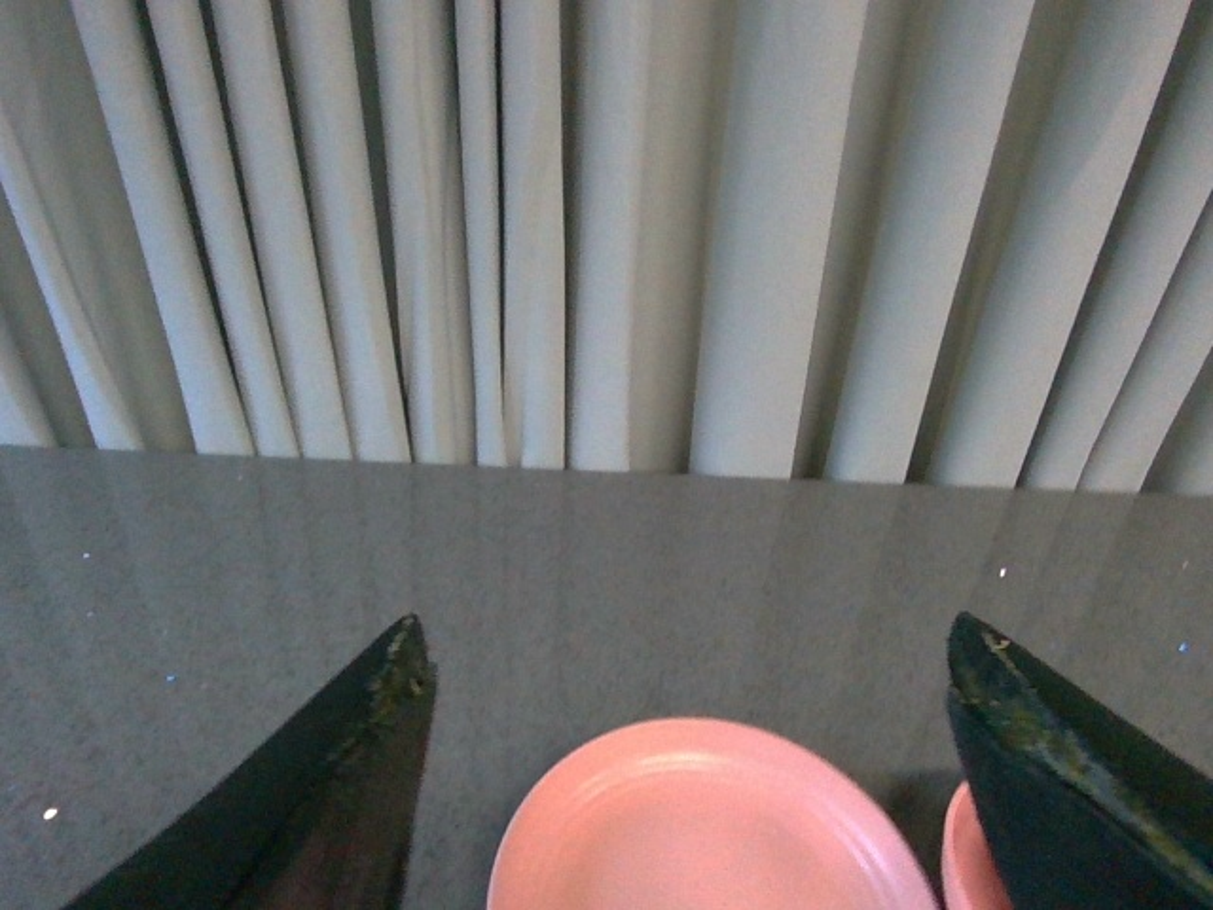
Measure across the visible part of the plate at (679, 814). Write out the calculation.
Actual size ≈ 17.8 cm
Edge pixels: (516, 814), (884, 814)
Size in the image = 884 - 516 = 368 px
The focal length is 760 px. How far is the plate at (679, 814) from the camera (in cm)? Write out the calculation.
Depth = focal length · actual size / size in the image = 760 · 17.8 / 368 = 36.8 cm
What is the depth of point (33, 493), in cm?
62.5
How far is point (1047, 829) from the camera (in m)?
0.08
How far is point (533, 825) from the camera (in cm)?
35.3
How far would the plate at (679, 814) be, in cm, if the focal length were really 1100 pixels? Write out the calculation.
Depth = focal length · actual size / size in the image = 1100 · 17.8 / 368 = 53.2 cm
